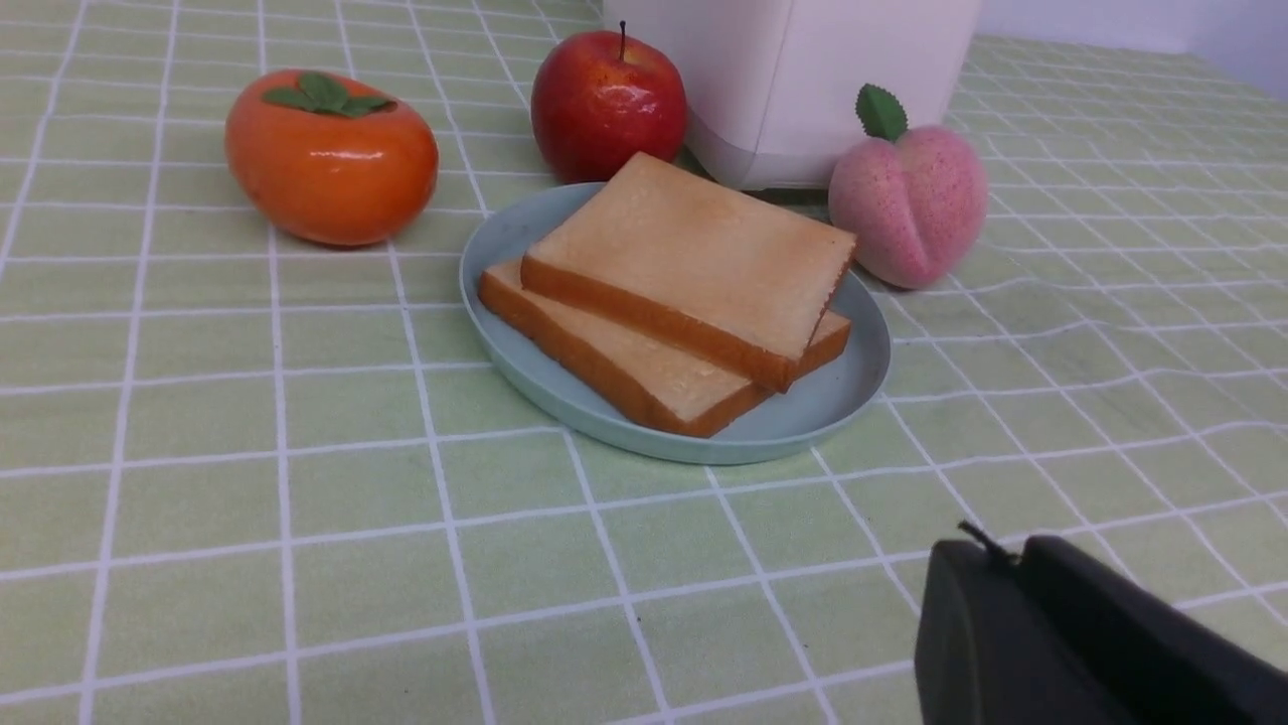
Between the red apple and the plate, the object deeper in the scene is the red apple.
Between the peach and the orange persimmon, the object deeper in the scene is the peach.
The real-world width of the peach is close to 3 in.
The slice at (708, 268) is at a depth of 14 in.
